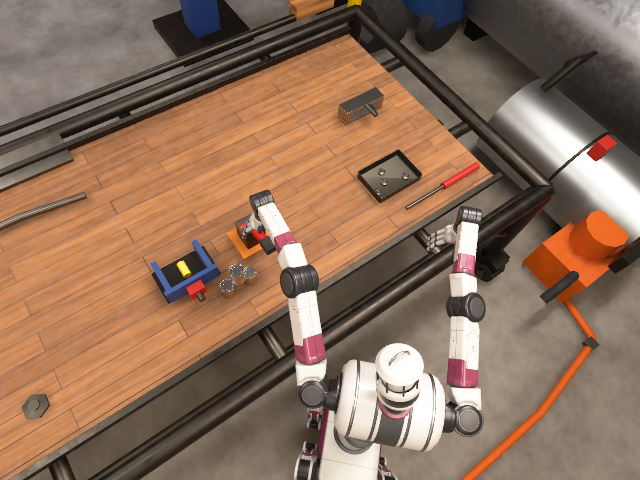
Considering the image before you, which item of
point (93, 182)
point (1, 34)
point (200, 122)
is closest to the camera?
point (93, 182)

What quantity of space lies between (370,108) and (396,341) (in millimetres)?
1460

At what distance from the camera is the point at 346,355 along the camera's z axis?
282.1 centimetres

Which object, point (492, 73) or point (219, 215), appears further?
point (492, 73)

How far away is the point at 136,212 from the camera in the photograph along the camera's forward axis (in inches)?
84.78

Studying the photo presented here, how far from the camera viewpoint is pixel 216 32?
13.177 ft

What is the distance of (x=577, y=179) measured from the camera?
286.7 cm

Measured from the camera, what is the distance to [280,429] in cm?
259.5

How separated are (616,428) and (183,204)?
2857 mm

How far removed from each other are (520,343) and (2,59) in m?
4.666

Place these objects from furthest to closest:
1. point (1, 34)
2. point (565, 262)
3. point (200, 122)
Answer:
point (1, 34), point (565, 262), point (200, 122)

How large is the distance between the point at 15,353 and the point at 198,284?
0.772 meters

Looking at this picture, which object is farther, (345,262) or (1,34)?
(1,34)

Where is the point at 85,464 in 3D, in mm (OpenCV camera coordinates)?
(-1284, 1229, 2447)

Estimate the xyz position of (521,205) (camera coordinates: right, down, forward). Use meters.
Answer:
(1.062, -0.182, 2.355)

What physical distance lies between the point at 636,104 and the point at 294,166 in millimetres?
2429

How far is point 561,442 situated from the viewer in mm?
2664

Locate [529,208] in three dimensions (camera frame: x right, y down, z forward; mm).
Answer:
(1112, -167, 2373)

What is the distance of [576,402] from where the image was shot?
109.43 inches

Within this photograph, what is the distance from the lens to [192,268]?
201.1 centimetres

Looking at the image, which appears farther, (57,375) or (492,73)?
(492,73)

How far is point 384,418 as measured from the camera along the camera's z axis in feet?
4.268

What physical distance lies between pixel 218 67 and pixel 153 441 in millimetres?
2063
